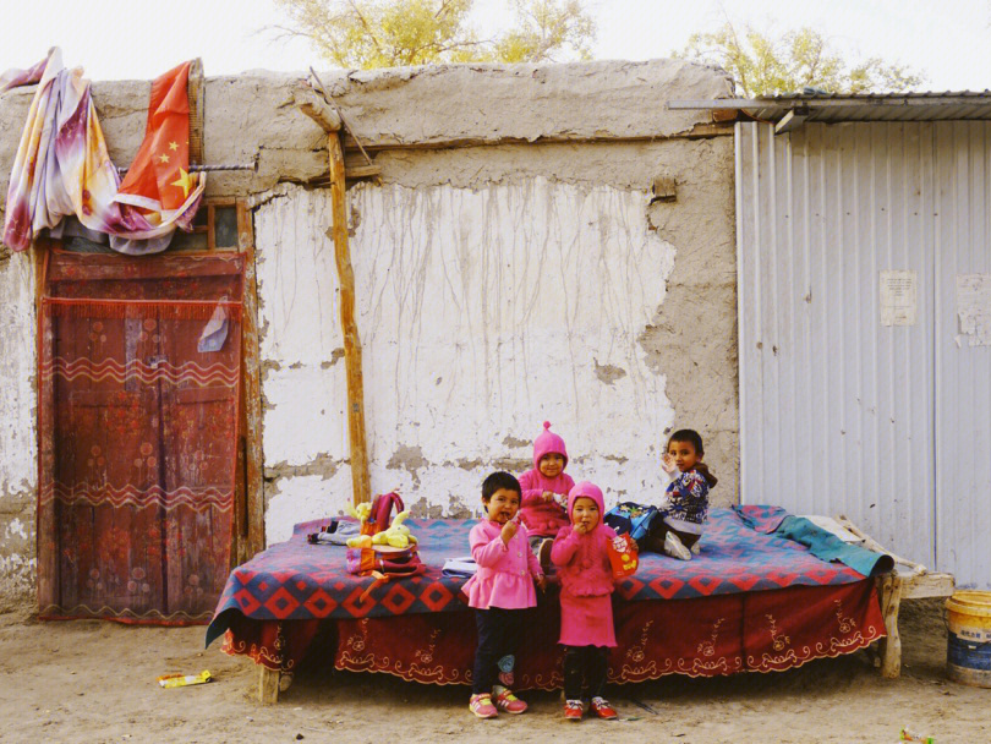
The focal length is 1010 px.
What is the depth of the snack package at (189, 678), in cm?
499.6
